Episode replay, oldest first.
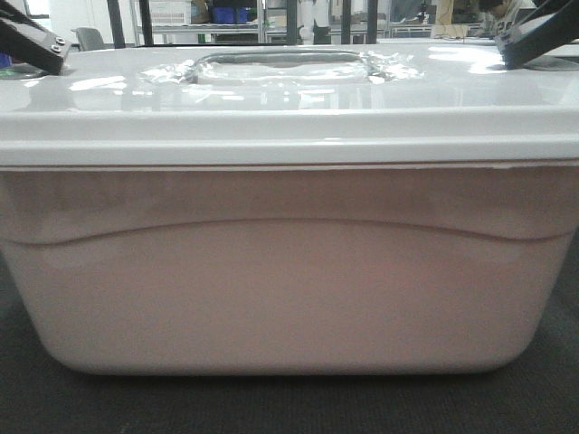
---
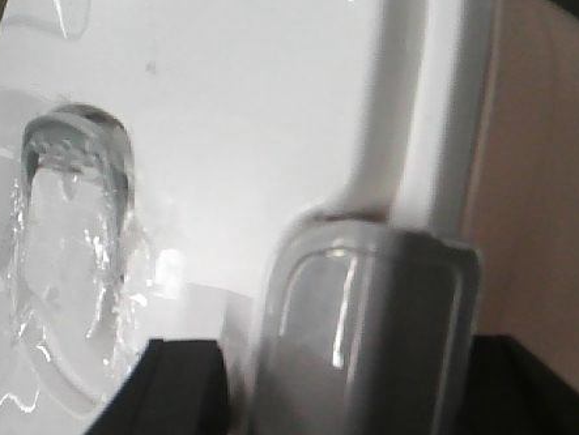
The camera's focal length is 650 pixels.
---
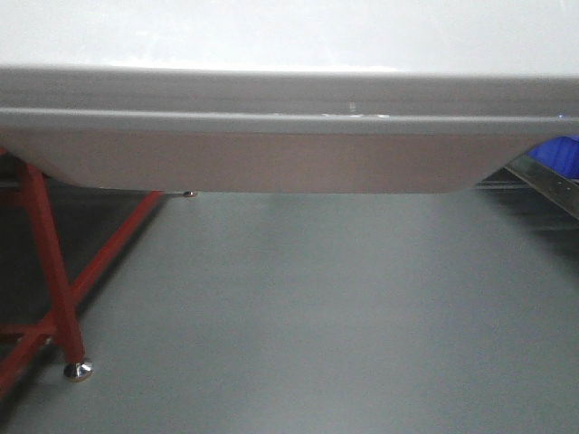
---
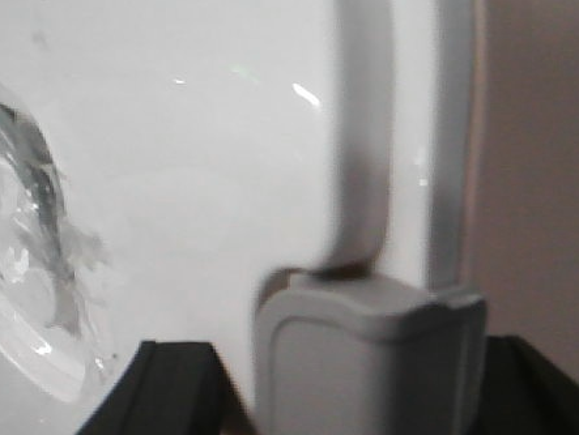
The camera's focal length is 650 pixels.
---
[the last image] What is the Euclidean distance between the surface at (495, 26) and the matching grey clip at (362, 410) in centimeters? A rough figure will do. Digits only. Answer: 5
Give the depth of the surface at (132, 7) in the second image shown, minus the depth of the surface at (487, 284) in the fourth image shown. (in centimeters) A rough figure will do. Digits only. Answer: 6
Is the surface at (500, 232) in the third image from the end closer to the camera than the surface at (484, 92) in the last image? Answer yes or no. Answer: no
